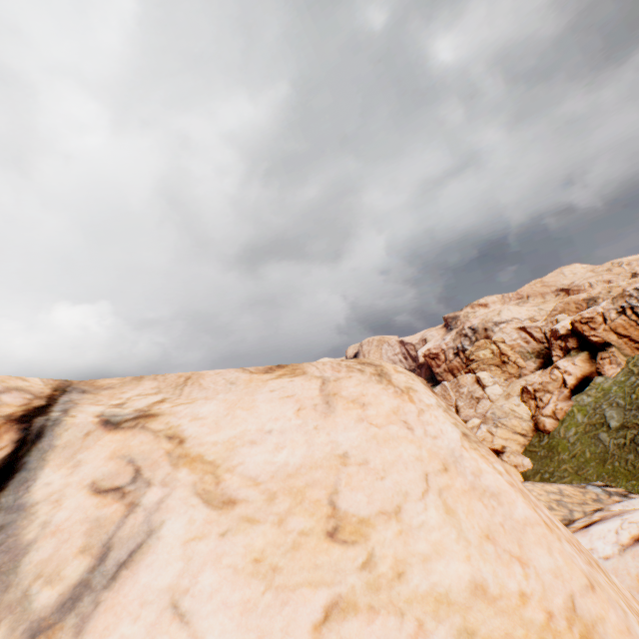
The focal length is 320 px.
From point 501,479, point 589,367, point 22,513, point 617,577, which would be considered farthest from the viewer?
point 589,367

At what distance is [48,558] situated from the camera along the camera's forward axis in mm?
3258

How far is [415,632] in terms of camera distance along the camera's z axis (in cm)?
316

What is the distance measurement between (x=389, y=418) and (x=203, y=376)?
362cm

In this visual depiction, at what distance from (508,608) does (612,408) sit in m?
34.9

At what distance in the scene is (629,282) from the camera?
38.2m

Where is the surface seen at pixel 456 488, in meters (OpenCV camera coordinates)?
(2.01, 2.48, 4.68)

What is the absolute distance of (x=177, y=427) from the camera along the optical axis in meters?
4.70

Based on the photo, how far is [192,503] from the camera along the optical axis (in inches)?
152

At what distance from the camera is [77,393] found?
498 centimetres

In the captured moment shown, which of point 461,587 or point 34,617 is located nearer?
point 34,617

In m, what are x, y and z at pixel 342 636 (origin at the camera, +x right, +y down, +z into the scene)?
(0.22, 3.04, 3.06)

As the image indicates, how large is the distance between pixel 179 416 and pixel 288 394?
189cm

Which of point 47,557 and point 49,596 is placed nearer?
point 49,596

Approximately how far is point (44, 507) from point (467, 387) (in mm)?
48035

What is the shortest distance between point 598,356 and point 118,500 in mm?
43405

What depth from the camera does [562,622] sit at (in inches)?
134

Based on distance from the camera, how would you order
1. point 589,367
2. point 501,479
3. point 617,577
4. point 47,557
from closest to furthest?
point 47,557 < point 501,479 < point 617,577 < point 589,367

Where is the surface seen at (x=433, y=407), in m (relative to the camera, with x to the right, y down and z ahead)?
(2.33, 1.80, 6.51)

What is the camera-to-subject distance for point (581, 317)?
35375 millimetres

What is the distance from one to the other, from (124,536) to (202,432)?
1466mm

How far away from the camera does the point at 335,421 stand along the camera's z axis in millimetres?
5520

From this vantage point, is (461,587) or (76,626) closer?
(76,626)
